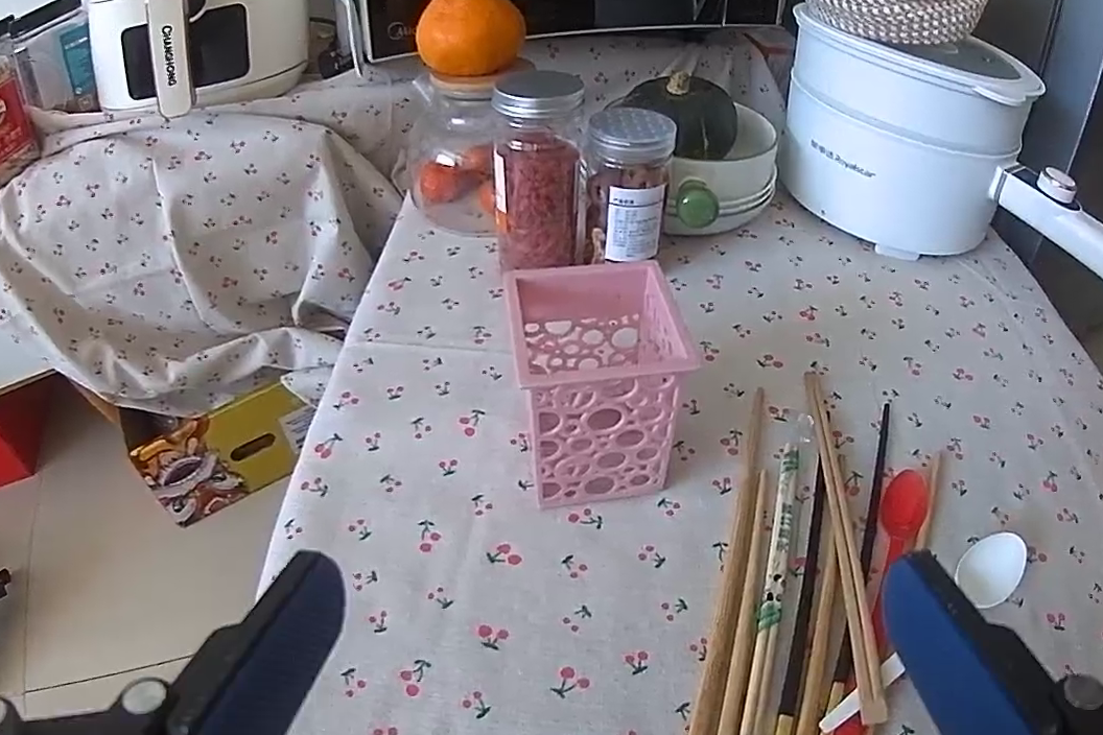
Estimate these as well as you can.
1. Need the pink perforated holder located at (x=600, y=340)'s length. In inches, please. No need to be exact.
About 5 inches
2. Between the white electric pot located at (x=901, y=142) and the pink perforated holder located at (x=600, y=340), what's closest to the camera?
The pink perforated holder
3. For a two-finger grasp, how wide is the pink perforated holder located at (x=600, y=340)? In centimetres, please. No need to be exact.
About 7 centimetres
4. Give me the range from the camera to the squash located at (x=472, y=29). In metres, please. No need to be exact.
About 0.40 metres
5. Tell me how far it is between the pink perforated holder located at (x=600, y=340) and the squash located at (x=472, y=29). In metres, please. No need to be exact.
About 0.25 metres
